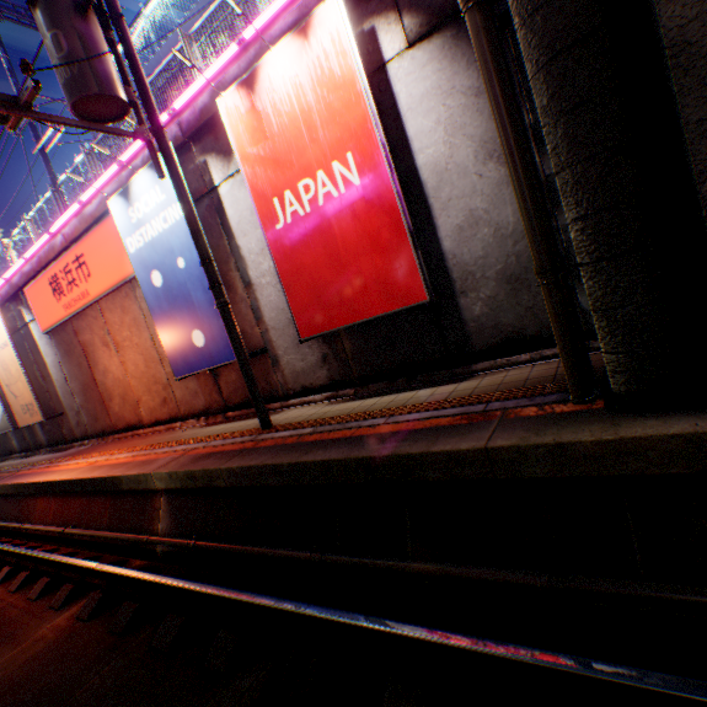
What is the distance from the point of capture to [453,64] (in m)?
5.35

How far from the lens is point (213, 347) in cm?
858

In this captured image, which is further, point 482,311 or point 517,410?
point 482,311

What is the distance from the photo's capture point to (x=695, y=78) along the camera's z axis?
231 cm

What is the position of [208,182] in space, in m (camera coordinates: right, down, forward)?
(-3.00, -3.57, 8.25)

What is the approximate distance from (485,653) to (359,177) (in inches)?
222

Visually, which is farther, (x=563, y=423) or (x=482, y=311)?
(x=482, y=311)

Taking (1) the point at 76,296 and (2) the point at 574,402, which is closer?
(2) the point at 574,402

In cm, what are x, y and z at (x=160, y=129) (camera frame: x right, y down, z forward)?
(-320, -373, 662)

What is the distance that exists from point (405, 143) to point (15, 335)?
17222mm

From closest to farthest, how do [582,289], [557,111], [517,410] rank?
[557,111] < [517,410] < [582,289]

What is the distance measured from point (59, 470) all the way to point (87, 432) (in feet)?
13.9

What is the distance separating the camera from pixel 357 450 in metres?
4.62

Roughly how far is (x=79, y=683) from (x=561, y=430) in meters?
5.52

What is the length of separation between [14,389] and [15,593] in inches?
447

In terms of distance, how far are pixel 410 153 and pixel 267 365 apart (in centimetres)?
520

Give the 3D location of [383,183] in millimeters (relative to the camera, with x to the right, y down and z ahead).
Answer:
(436, -2446, 5629)

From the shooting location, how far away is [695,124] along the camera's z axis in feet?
7.75

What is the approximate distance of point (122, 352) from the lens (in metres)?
11.9

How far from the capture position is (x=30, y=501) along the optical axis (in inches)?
434

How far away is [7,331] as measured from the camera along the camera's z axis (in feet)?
47.0

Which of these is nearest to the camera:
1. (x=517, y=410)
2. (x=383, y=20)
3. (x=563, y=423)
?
(x=563, y=423)

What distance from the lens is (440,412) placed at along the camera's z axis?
4907 millimetres
